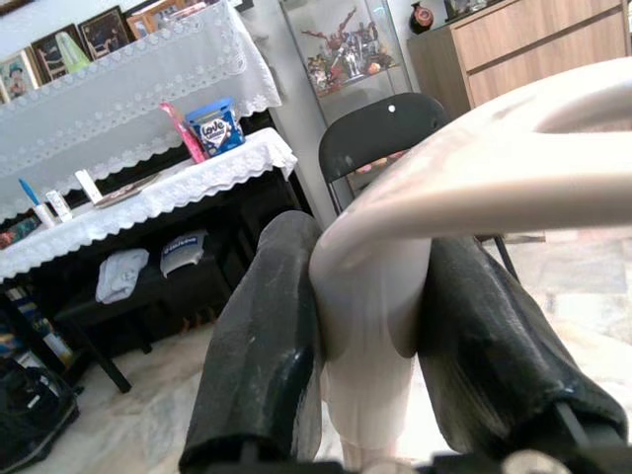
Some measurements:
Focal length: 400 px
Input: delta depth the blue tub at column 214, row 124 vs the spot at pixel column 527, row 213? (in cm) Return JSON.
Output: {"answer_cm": 124}
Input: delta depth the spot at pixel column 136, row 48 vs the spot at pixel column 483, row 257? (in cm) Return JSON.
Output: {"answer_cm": 133}
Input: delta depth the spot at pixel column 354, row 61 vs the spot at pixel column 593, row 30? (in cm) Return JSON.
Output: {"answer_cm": 27}
